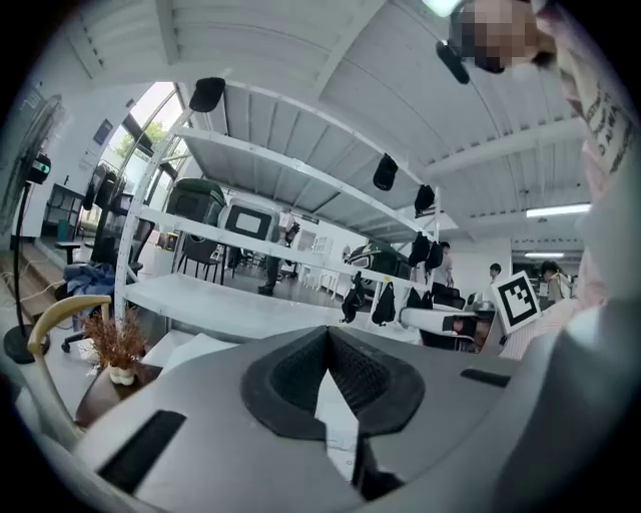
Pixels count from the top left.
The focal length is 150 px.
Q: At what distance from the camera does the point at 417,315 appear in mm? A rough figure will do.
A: About 186 millimeters
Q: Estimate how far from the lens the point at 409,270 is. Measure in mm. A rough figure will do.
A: About 1281 millimeters
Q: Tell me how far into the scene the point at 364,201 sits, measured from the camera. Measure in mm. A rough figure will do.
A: About 820 millimeters
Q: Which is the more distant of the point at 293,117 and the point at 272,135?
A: The point at 272,135
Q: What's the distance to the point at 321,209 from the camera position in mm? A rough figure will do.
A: About 1194 millimeters
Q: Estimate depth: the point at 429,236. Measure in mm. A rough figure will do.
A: About 1087 millimeters
